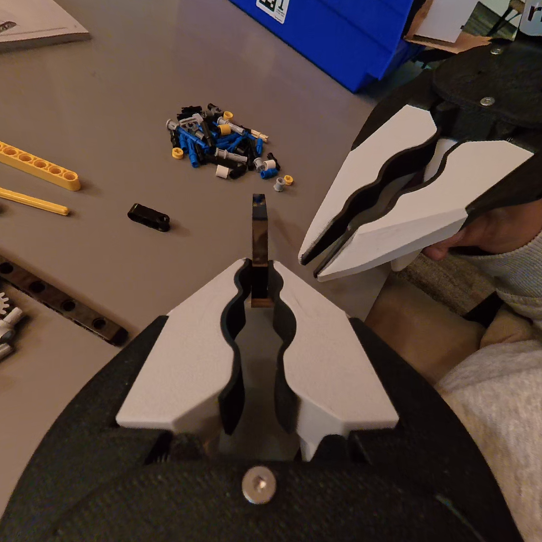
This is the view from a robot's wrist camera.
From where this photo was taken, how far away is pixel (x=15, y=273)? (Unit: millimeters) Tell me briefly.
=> About 127 mm from the camera.
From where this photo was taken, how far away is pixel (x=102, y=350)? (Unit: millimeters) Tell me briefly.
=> About 129 mm from the camera.
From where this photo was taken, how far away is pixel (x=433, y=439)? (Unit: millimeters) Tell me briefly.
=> About 60 mm from the camera.
